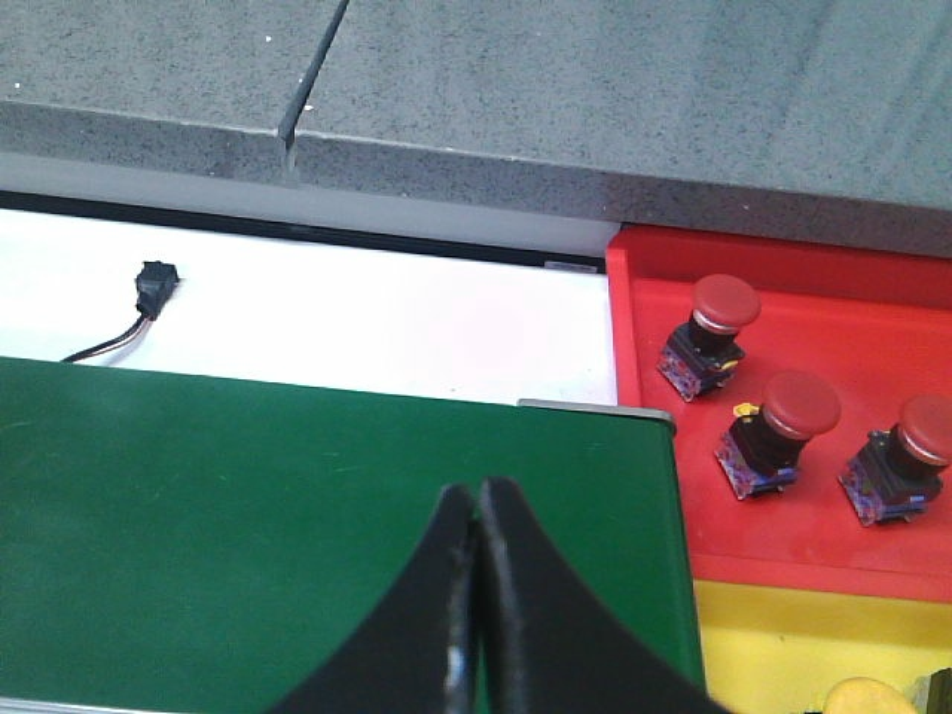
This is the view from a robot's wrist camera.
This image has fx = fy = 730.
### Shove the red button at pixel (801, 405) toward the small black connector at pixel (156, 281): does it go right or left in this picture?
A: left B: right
A

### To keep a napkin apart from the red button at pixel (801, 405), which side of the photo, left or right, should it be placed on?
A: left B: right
A

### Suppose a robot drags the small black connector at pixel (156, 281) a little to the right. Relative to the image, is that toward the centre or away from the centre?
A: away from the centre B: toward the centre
B

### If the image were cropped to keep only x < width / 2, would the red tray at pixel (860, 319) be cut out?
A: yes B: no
A

